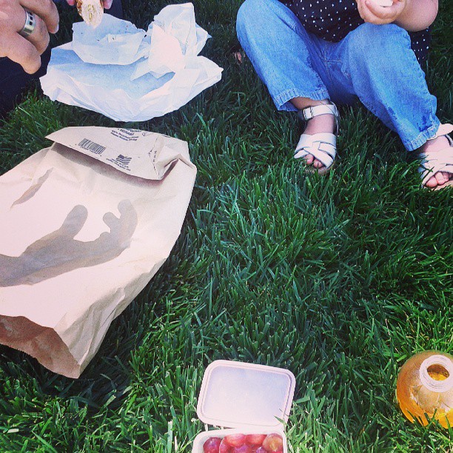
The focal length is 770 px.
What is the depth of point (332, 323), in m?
1.111
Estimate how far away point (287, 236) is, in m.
1.202
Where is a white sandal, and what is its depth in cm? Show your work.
Location: (318, 140)
Endpoints: (317, 172), (321, 104)
Apparent size = sqrt((321 - 317)^2 + (172 - 104)^2) = 68 px
Actual size: about 11.5 cm
Depth = focal length * actual size / apparent size = 770 * 11.5 / 68 = 130.2 cm
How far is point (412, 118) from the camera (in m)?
1.278
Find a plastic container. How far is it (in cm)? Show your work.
Location: (243, 400)
Endpoints: (197, 410), (293, 390)
Apparent size = sqrt((293 - 197)^2 + (410 - 390)^2) = 98 px
Actual size: about 13.5 cm
Depth = focal length * actual size / apparent size = 770 * 13.5 / 98 = 106.1 cm
